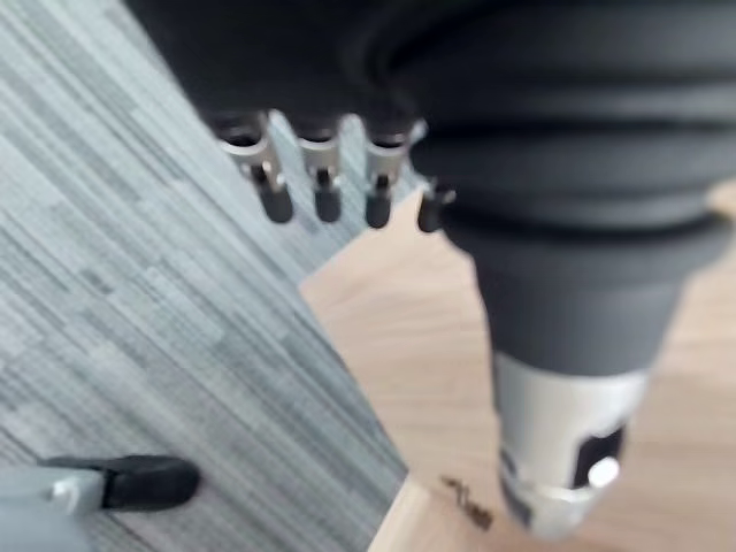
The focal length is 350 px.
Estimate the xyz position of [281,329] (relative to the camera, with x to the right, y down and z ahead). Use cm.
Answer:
(-17.1, 8.0, 61.6)

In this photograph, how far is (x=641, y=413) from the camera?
0.254 metres

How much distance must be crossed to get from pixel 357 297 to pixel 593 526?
1.158ft

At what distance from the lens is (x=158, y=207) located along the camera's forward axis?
0.564m

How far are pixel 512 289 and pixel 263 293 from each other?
23.84 inches

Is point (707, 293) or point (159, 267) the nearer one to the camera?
point (707, 293)

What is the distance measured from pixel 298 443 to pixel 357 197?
51.5 centimetres

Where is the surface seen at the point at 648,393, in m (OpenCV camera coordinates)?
(0.190, 0.077, 0.243)

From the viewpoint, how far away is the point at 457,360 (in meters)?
0.375

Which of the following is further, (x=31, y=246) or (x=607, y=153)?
(x=31, y=246)

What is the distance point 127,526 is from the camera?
17.41 inches

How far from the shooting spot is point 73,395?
1.474 ft

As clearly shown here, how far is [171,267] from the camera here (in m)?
0.551

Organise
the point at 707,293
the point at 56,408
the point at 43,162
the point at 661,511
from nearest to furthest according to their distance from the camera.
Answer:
the point at 707,293 → the point at 661,511 → the point at 56,408 → the point at 43,162

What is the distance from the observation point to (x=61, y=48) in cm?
55.2

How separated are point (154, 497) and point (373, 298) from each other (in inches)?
15.14

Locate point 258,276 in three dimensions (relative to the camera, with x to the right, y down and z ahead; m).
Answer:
(-0.212, -0.014, 0.620)

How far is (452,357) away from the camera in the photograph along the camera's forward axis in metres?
0.377

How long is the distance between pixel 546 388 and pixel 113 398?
22.70 inches

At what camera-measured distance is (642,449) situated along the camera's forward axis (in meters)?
0.268

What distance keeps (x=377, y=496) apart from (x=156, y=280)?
526mm

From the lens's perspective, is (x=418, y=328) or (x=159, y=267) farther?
(x=159, y=267)

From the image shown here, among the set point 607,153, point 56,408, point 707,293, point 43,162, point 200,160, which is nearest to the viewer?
point 607,153
